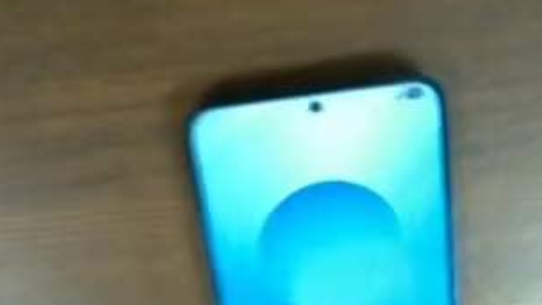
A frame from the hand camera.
The spot at pixel (213, 230) appears at a camera distance of 18 centimetres.
The Euclidean distance from the spot at pixel (207, 211) to the spot at pixel (466, 2) measures 10 centimetres.
The scene depth at the spot at pixel (416, 255) is 18 centimetres.
The spot at pixel (120, 213) sits 18 centimetres from the camera.
The straight-line distance between the spot at pixel (213, 230) and the spot at pixel (38, 107) is 6 centimetres.
The estimated depth of the spot at pixel (466, 2) from the camera is 17 centimetres.
